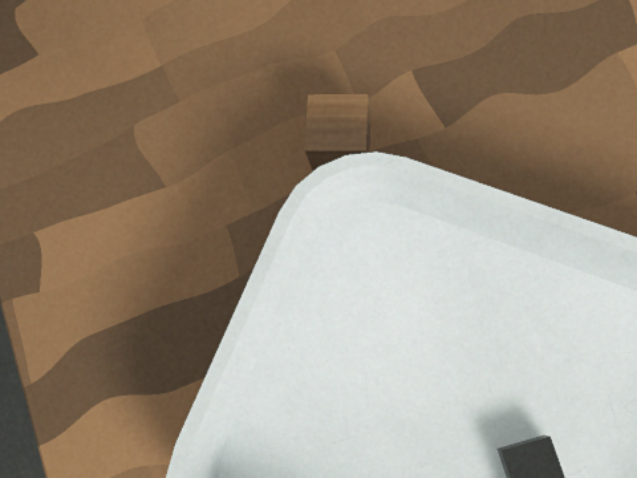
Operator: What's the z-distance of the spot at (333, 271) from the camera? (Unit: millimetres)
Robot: It's 312 mm away.
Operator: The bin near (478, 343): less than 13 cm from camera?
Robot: No.
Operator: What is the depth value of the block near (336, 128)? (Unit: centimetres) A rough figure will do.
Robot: Somewhere near 30 cm.
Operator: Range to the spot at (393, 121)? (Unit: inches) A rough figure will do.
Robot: 13 in, roughly.
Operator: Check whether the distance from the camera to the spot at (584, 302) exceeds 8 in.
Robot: Yes.
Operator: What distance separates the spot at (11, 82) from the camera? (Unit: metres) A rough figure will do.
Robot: 0.37 m or so.
